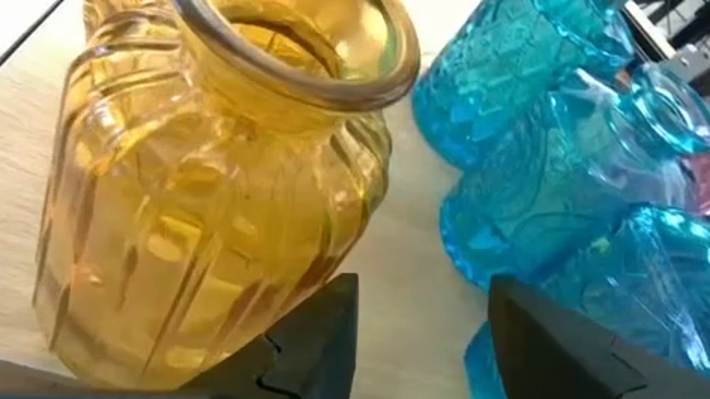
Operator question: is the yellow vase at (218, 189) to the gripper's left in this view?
Yes

